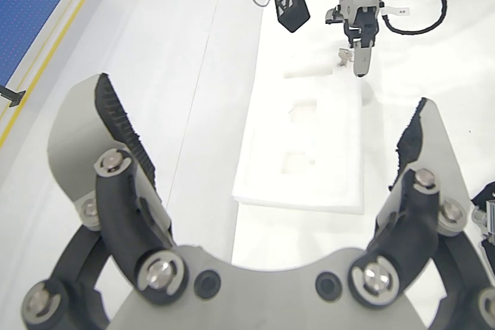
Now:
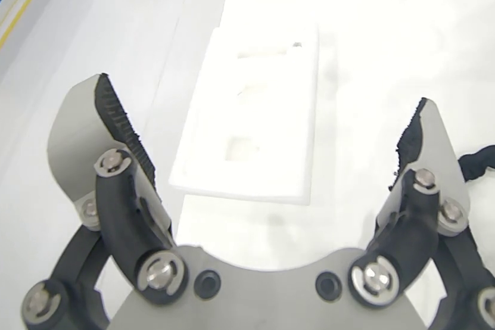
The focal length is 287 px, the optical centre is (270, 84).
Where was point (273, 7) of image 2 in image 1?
[307, 34]
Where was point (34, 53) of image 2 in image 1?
[74, 77]
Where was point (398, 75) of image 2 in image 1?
[434, 99]
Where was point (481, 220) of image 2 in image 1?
out of view
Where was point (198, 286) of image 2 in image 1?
on the gripper
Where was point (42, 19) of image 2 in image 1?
[80, 45]
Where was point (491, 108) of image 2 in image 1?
out of view
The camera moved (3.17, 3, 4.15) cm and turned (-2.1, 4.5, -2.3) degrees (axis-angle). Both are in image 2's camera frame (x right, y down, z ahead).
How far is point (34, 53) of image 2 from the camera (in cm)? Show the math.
Same point in image 1: (74, 77)
Lens distortion: too large to triangulate
Estimated depth ≈ 198.4 cm
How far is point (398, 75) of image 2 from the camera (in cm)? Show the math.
Same point in image 1: (434, 99)
Lens distortion: small
Without the rotation = (434, 99) rotated by (2.1, -4.5, 2.3) degrees = (405, 94)
Parallax in y = 94 − 75 = 19 px
Pixels from centre = 94 − 84 = 10 px
Depth = (focal length × move down − pixels from centre × move ahead) / parallax = (287 × 3 − 10 × 4.15) / 19 = (861 − 41.5) / 19 = 819.5 / 19 = 43.1 cm
